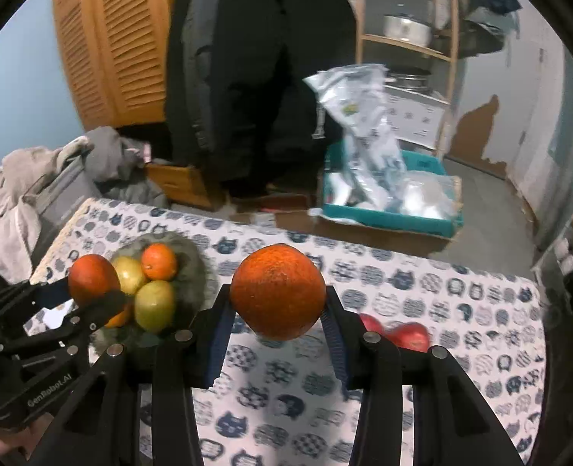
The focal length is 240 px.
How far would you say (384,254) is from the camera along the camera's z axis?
14.28 inches

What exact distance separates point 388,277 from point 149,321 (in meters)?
0.365

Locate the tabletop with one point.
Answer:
[477,311]

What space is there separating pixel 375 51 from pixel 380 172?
1.904 ft

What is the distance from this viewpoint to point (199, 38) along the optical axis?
38.7cm

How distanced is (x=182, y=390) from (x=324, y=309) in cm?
7.2

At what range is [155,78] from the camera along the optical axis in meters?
0.556

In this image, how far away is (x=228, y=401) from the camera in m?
0.226

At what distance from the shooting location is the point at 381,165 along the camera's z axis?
1.619 feet

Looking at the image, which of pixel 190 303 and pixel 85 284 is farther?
pixel 190 303

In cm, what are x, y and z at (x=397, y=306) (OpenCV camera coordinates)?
(17.2, 11.3, 32.5)

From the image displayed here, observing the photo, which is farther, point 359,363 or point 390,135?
point 390,135

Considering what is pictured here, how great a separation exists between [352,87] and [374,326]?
0.468 metres

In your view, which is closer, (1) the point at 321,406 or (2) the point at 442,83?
(1) the point at 321,406

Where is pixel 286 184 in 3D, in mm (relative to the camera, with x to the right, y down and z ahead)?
(-1, -187, 895)

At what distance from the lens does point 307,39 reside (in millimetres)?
408

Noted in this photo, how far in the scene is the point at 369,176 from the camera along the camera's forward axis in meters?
0.530

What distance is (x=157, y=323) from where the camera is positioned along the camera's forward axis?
0.916ft
